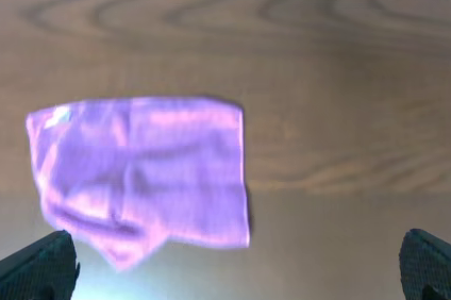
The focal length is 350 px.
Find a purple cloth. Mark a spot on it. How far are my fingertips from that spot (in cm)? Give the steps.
Where the fingertips would meet: at (231, 258), depth: about 9.5 cm
Purple cloth: at (139, 179), depth: about 42.4 cm
Forward = object depth - fingertip depth = 42.4 - 9.5 = 32.9 cm
Right of the fingertips: about -11.3 cm
Down from the fingertips: about 2.4 cm
Total distance = sqrt(forward^2 + right^2 + down^2) = sqrt(32.9^2 + (-11.3)^2 + 2.4^2) = 34.9 cm
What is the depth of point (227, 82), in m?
0.48
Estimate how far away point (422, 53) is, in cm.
49.8
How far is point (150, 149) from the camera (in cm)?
44.6
